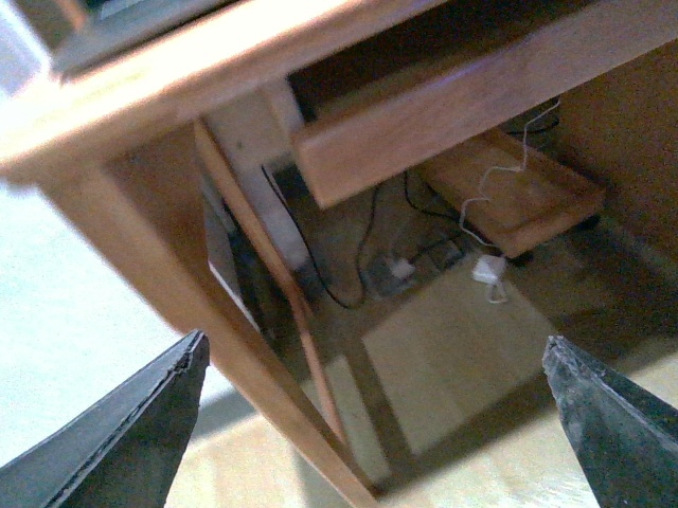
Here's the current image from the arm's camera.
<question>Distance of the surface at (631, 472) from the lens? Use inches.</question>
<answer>3.0</answer>
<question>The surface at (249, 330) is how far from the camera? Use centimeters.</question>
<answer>37.0</answer>
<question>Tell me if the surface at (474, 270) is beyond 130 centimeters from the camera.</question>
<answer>No.</answer>
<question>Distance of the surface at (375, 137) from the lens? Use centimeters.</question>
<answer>24.6</answer>
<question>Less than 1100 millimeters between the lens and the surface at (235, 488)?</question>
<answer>Yes.</answer>
